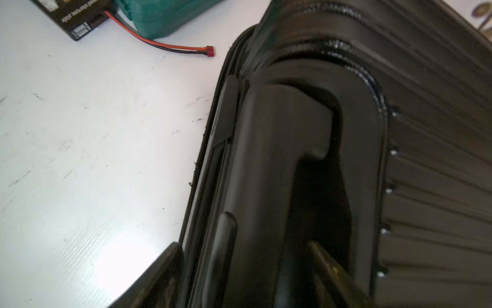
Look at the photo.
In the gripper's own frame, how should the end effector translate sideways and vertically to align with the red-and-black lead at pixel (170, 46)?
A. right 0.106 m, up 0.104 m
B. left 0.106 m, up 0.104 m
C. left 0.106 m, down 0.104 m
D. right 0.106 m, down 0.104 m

B. left 0.106 m, up 0.104 m

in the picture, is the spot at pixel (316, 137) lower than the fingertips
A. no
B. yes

A. no

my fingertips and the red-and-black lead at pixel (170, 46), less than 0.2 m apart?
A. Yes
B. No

B. No

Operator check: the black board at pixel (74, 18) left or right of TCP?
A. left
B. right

A. left

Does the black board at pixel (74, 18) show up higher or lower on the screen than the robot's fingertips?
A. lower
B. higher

B. higher

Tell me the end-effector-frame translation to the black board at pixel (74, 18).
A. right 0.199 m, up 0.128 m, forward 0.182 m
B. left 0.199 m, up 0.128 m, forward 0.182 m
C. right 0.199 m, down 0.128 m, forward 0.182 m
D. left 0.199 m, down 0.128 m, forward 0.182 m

B. left 0.199 m, up 0.128 m, forward 0.182 m

